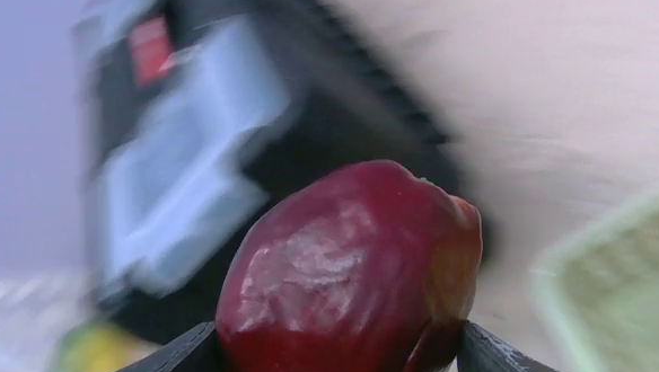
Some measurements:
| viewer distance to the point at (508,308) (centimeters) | 33 |
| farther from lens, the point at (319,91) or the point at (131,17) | point at (131,17) |
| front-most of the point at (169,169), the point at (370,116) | point at (370,116) |
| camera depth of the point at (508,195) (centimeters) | 36 |
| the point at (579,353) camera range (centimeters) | 20 |
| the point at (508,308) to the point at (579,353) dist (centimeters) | 12 |
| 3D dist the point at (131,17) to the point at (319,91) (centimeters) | 31 |
